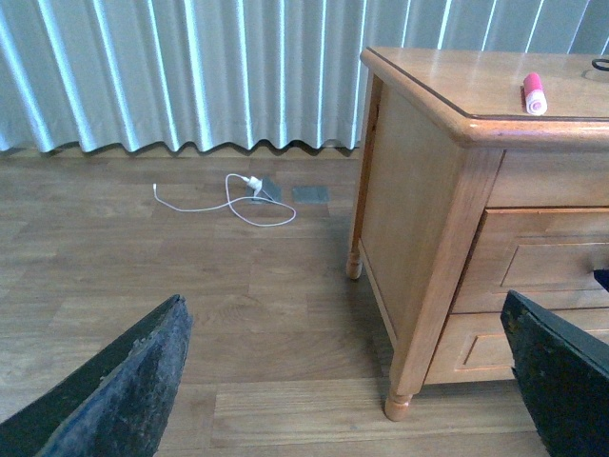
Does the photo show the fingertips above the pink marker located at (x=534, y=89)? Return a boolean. False
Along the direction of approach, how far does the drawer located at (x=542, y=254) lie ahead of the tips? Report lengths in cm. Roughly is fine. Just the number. 28
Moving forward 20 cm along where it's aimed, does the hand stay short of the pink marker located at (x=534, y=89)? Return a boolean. True
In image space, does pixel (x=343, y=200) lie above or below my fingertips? Above
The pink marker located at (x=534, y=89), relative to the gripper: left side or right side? right
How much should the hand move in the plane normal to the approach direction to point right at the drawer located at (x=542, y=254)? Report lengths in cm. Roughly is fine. right by 26; down by 16
